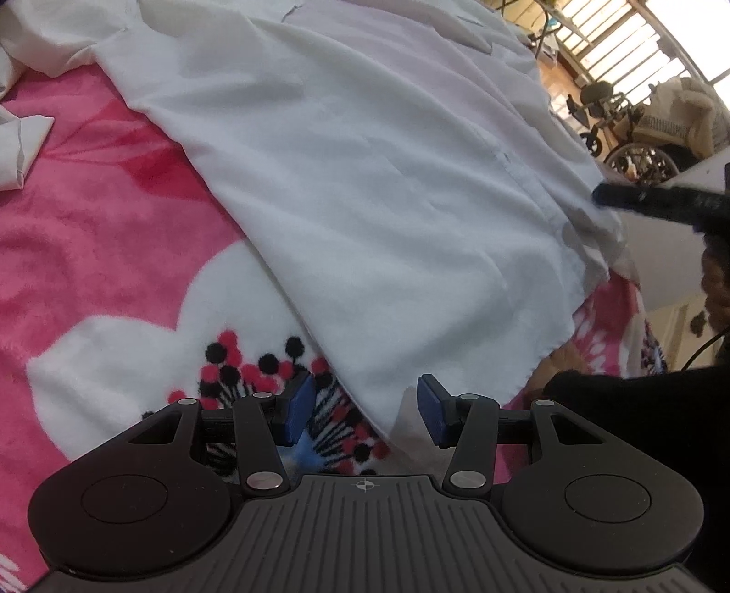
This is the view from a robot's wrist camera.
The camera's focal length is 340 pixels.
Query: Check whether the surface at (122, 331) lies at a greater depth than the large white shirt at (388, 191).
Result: nope
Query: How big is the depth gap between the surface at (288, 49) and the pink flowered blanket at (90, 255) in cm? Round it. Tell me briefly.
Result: 8cm more distance.
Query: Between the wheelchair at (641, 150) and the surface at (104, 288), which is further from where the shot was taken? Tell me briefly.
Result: The wheelchair at (641, 150), I'd say.
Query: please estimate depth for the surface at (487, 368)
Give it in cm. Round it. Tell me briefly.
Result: 16cm from the camera.
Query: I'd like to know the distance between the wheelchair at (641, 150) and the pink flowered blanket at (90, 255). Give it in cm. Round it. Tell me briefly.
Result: Around 173cm, point to point.
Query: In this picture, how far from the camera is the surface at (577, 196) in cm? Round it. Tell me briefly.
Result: Around 25cm.
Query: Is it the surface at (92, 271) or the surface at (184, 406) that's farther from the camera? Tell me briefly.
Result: Looks like the surface at (92, 271).
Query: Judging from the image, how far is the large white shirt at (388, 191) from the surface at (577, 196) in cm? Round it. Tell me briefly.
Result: Looks like 18cm.
